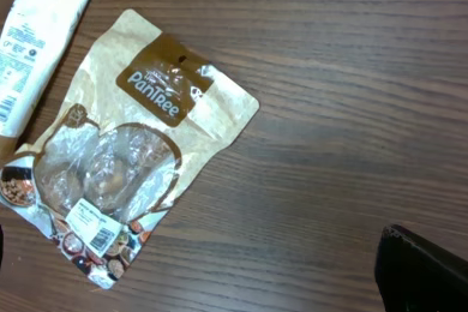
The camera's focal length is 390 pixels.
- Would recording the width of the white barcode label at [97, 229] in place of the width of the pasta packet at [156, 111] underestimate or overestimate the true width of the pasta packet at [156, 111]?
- underestimate
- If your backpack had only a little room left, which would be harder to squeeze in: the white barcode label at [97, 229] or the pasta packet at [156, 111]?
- the pasta packet
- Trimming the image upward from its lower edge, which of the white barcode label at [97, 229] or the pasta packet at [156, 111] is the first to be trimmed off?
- the white barcode label
